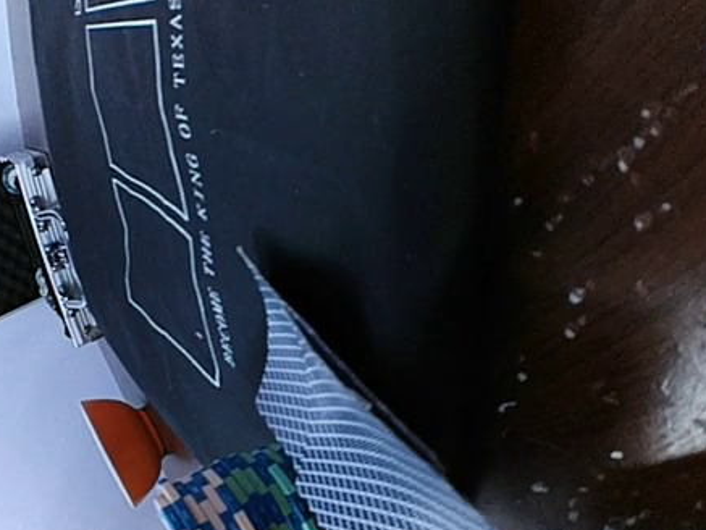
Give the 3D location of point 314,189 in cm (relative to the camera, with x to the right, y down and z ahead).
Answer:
(-0.8, -1.5, 11.2)

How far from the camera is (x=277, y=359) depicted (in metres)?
0.153

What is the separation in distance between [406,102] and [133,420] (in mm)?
477

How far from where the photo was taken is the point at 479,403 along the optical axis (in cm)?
10.0

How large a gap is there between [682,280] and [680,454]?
1.08 inches

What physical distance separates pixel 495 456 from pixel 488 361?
0.075 feet

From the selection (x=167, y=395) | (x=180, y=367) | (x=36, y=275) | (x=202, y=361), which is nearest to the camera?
(x=202, y=361)

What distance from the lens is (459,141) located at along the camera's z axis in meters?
0.076

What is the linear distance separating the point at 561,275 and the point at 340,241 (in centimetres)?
4.8

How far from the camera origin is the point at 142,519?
612 millimetres

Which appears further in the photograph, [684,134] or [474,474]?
[474,474]

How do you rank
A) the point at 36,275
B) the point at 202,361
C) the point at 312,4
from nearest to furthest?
the point at 312,4
the point at 202,361
the point at 36,275

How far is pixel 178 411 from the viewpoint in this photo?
27.0 centimetres

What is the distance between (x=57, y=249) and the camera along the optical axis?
485 millimetres

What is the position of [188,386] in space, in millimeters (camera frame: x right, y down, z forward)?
(-80, 58, 252)

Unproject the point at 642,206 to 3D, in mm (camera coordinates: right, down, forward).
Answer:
(36, -8, 62)

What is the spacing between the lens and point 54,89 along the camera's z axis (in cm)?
29.9

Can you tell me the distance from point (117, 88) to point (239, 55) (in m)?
0.112

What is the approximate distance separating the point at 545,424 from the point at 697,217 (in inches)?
1.84

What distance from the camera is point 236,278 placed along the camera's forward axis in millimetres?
164

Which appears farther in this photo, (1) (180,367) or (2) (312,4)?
(1) (180,367)

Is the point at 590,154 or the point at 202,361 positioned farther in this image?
the point at 202,361

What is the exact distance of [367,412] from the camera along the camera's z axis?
0.108 meters
